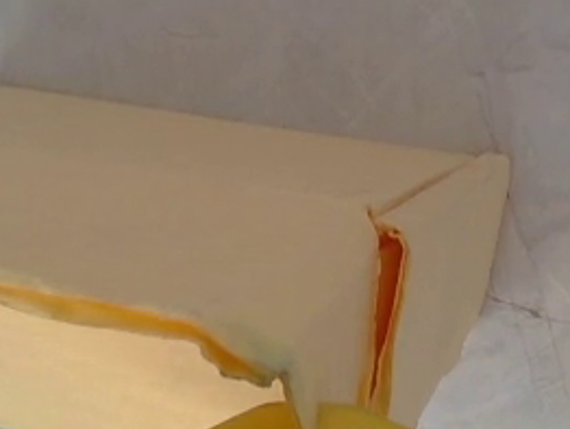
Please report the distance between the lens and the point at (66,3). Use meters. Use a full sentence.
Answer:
The point at (66,3) lies at roughly 0.242 meters from the camera.
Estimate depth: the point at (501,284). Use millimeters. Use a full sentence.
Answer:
In this image, the depth of the point at (501,284) is roughly 207 millimeters.
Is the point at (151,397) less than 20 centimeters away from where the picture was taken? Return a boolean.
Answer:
True
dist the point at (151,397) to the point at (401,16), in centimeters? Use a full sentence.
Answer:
Taking depth into account, the point at (151,397) and the point at (401,16) are 12.6 centimeters apart.
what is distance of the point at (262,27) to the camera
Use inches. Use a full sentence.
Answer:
The point at (262,27) appears at a camera distance of 8.7 inches.
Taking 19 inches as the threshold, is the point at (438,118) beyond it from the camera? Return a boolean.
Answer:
False
